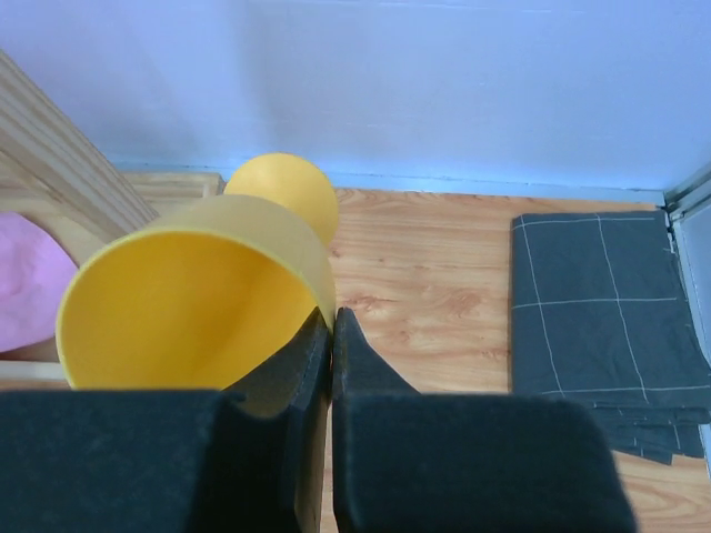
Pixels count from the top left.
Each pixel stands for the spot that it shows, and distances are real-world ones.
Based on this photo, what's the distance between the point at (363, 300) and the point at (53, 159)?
about 32.9 centimetres

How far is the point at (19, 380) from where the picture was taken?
about 43.5 centimetres

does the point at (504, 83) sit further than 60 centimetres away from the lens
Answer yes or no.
no

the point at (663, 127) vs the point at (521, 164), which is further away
the point at (521, 164)

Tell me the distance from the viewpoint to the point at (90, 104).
about 46.6 centimetres

